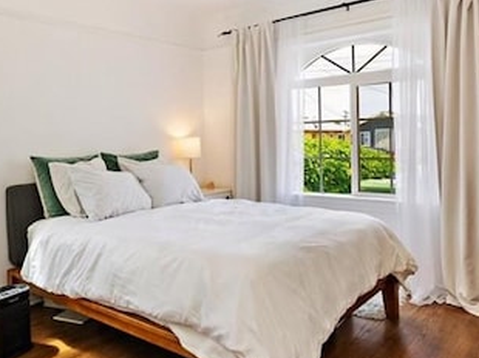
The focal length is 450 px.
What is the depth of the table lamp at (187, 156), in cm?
457.0
